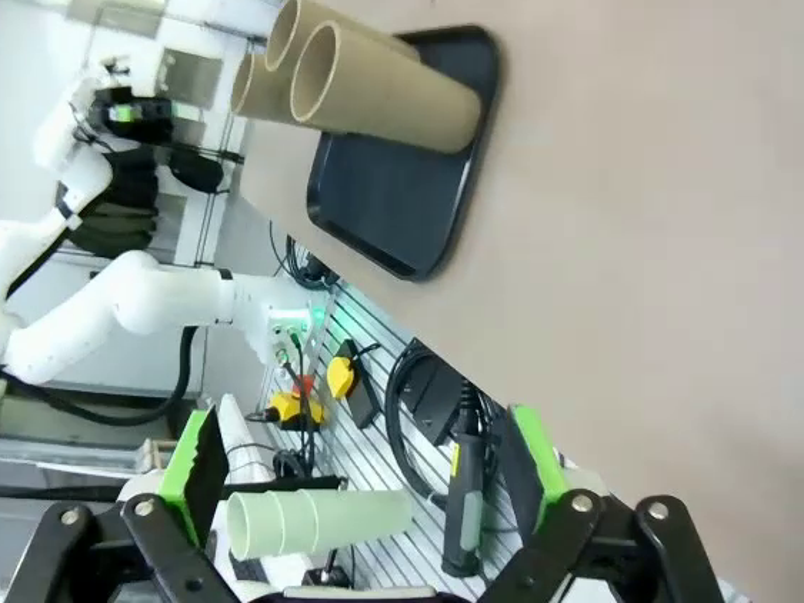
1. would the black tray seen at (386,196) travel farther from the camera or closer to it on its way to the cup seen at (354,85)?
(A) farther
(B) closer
B
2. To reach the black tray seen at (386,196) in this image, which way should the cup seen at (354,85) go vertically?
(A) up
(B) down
B
